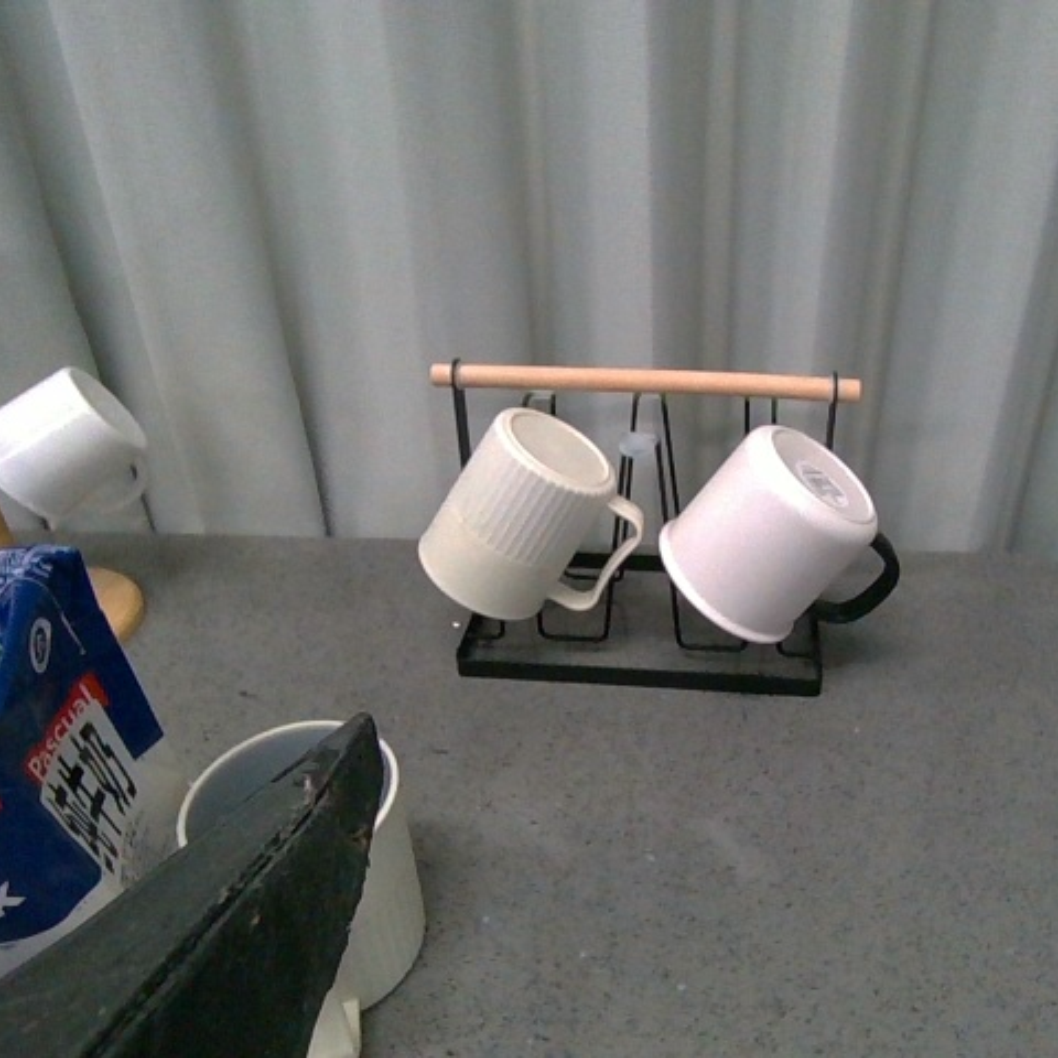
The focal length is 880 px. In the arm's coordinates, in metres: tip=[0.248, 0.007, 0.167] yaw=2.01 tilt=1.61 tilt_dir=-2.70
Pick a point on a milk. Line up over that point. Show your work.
Milk: at (34, 772)
Spot straight below the gripper: below the image
Error right in the image ~ -0.195 m
Error up in the image ~ 0.117 m
Image right, in the arm's axes = (cos(yaw), sin(yaw)) = (cos(2.01), sin(2.01)) = (-0.425, 0.905)
Image up, in the arm's axes = (-sin(yaw), cos(yaw)) = (-0.905, -0.425)
Move = error right * image right + error up * image up = -0.195 * (-0.425, 0.905) + 0.117 * (-0.905, -0.425) = (-0.023, -0.226) m
New position = tip + move = (0.248, 0.007) + (-0.023, -0.226) = (0.225, -0.219) m
Distance to move = sqrt((-0.023)**2 + (-0.226)**2) = 0.227 m
Lined up before moving (within 0.02 m)? 0.227 >= 0.02, so no
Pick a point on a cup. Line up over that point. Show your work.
Cup: at (400, 878)
Spot straight below the gripper: below the image
Error right in the image ~ -0.118 m
Error up in the image ~ 0.174 m
Image right, in the arm's axes = (cos(yaw), sin(yaw)) = (cos(2.01), sin(2.01)) = (-0.425, 0.905)
Image up, in the arm's axes = (-sin(yaw), cos(yaw)) = (-0.905, -0.425)
Move = error right * image right + error up * image up = -0.118 * (-0.425, 0.905) + 0.174 * (-0.905, -0.425) = (-0.107, -0.181) m
New position = tip + move = (0.248, 0.007) + (-0.107, -0.181) = (0.141, -0.174) m
Distance to move = sqrt((-0.107)**2 + (-0.181)**2) = 0.210 m
Lined up before moving (within 0.02 m)? 0.210 >= 0.02, so no
